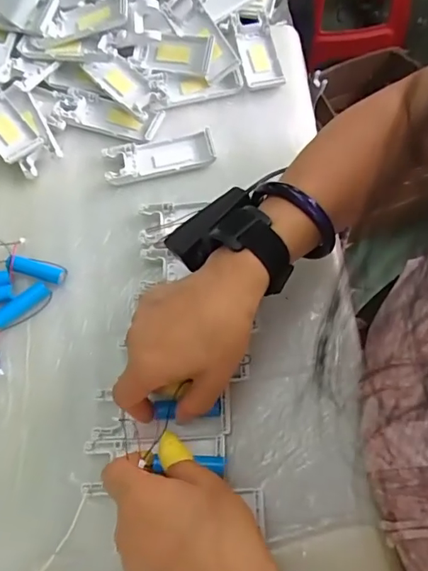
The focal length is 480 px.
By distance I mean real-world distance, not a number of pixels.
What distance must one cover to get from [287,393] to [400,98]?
24.2 centimetres

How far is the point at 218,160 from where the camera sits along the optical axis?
1.501 feet

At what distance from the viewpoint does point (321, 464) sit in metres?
0.356

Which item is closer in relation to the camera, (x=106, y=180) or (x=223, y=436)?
(x=223, y=436)

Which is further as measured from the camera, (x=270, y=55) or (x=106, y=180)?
(x=270, y=55)

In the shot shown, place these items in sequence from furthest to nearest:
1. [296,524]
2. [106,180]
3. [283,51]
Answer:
[283,51] → [106,180] → [296,524]

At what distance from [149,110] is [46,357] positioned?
10.13 inches

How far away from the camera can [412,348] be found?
11.90 inches

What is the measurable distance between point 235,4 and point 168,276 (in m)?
0.319

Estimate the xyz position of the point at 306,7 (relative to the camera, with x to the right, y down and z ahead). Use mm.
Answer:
(200, -576, 1007)

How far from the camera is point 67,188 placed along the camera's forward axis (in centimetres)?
47.1

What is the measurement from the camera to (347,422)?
36.5 cm

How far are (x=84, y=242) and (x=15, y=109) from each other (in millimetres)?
156

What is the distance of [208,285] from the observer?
31.0 cm

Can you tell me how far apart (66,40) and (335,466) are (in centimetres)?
47.0

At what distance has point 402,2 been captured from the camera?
1301 mm

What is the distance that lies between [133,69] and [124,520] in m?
0.422

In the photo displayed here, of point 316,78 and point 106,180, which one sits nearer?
point 106,180

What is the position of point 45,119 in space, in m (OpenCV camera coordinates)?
(-0.162, -0.162, 0.494)

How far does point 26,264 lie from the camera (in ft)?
1.439

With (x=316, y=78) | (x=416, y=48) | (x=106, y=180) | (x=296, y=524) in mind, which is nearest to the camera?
(x=296, y=524)

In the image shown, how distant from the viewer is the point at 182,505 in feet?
0.906

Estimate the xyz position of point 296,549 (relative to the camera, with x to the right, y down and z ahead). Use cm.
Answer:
(6.0, 18.4, 32.9)
